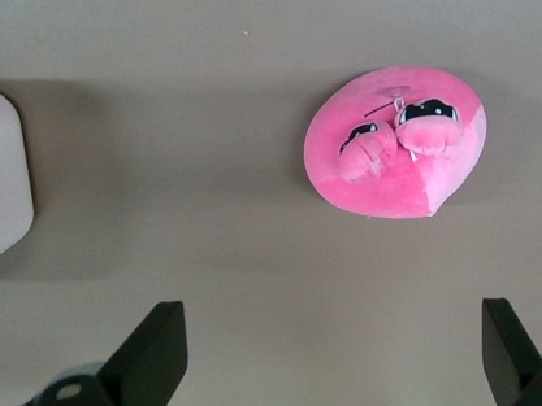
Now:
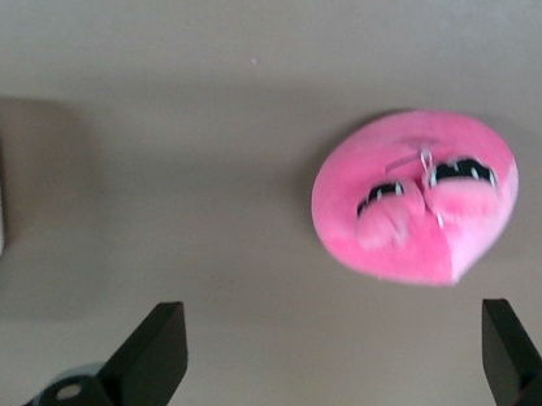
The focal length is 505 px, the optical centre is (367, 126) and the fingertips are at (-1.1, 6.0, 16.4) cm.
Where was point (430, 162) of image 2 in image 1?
[402, 106]
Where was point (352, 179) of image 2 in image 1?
[336, 127]
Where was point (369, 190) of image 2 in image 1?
[350, 133]
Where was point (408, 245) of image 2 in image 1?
[385, 176]
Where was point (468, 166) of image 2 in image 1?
[433, 106]
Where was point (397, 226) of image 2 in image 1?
[372, 157]
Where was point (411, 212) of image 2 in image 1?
[383, 145]
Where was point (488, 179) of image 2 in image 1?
[450, 115]
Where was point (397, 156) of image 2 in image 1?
[374, 104]
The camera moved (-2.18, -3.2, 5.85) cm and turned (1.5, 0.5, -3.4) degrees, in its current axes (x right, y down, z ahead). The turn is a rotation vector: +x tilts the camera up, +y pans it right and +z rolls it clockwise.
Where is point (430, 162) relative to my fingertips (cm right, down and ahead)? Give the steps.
Same point in image 1: (402, 106)
Lens distortion: small
Without the rotation = (402, 106) rotated by (-1.5, -0.5, 3.4) degrees = (398, 121)
Parallax in y = 121 - 162 = -41 px
Pixels from centre = 121 - 126 = -5 px
Depth = (focal length * move down - pixels from centre * move ahead) / parallax = (505 * (-3.2) - (-5) * 5.85) / (-41) = (-1616 - (-29.25)) / (-41) = -1586.75 / (-41) = 38.7 cm
Right of the camera = (x - centre x) * depth / focal length = (430 - 367) * 38.7 / 505 = 4.8 cm
Down from the camera = (y - centre y) * depth / focal length = (162 - 126) * 38.7 / 505 = 2.8 cm
Offset = (right, down, depth) - fingertips = (4.8, 2.8, 38.7) - (-1.1, 6.0, 16.4) = (5.9, -3.2, 22.3) cm
Would the fingertips close on that exact spot? no
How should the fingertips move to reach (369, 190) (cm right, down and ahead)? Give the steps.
Same point in image 1: (350, 133)
Lens distortion: small
Without the rotation = (350, 133) rotated by (-1.5, -0.5, 3.4) degrees = (345, 145)
Parallax in y = 145 - 190 = -45 px
Pixels from centre = 145 - 126 = 19 px
Depth = (focal length * move down - pixels from centre * move ahead) / parallax = (505 * (-3.2) - 19 * 5.85) / (-45) = (-1616 - 111.15) / (-45) = -1727.15 / (-45) = 38.4 cm
Right of the camera = (x - centre x) * depth / focal length = (369 - 367) * 38.4 / 505 = 0.2 cm
Down from the camera = (y - centre y) * depth / focal length = (190 - 126) * 38.4 / 505 = 4.9 cm
Offset = (right, down, depth) - fingertips = (0.2, 4.9, 38.4) - (-1.1, 6.0, 16.4) = (1.3, -1.1, 22.0) cm
Would the fingertips close on that exact spot? no
